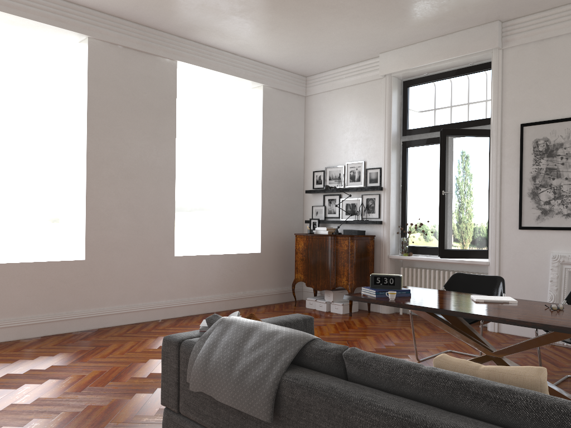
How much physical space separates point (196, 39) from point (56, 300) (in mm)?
4040

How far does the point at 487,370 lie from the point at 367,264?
557 centimetres

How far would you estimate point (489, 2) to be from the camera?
5795mm

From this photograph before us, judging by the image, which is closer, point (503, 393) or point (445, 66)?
point (503, 393)

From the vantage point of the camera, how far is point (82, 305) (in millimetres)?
6138

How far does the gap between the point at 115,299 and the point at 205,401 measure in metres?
4.04

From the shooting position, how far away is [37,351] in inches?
202

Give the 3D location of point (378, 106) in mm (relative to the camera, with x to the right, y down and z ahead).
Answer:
(1464, -1860, 7748)

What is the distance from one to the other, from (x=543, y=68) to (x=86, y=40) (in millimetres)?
5648

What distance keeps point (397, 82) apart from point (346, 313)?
366 centimetres

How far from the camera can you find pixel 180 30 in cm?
679

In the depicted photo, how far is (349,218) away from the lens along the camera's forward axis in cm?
811

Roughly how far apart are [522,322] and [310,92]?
638cm

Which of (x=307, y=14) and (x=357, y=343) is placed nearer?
(x=357, y=343)

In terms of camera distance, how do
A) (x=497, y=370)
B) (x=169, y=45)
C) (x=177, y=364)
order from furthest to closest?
(x=169, y=45)
(x=177, y=364)
(x=497, y=370)

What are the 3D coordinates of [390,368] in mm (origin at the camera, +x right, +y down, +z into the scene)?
(454, 620, 2137)

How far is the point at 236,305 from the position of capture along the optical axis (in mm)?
7824

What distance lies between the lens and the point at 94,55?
20.4 ft

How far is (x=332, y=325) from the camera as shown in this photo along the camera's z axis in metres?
6.69

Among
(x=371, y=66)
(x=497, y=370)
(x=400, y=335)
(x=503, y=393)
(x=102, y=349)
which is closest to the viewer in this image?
(x=503, y=393)

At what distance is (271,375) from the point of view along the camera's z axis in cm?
241

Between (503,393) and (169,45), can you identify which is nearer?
(503,393)

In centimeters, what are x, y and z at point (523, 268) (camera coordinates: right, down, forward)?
(297, 54, 617)
